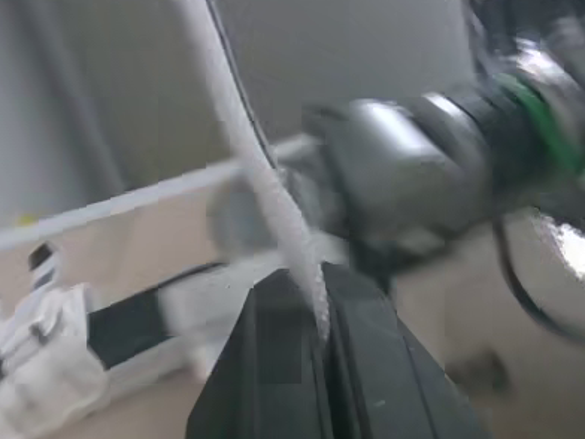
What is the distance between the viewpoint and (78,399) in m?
0.340

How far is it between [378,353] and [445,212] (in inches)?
8.43

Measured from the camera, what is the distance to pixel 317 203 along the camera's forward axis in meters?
0.271

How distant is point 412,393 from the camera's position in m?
0.065

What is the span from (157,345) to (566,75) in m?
0.268

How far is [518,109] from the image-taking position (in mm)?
271

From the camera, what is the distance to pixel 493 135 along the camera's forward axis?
269 millimetres

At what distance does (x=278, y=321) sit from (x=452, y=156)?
20.7cm

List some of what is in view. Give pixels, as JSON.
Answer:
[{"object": "white strap", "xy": [224, 102]}]

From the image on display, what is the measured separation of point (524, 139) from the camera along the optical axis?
271mm

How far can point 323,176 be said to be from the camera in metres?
0.273

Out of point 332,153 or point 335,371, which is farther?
point 332,153

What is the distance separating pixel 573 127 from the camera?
0.272m

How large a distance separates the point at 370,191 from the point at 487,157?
55mm

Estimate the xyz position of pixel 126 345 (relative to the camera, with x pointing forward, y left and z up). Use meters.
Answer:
(0.360, 0.105, -0.079)

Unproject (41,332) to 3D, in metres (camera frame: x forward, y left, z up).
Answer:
(0.340, 0.151, -0.067)
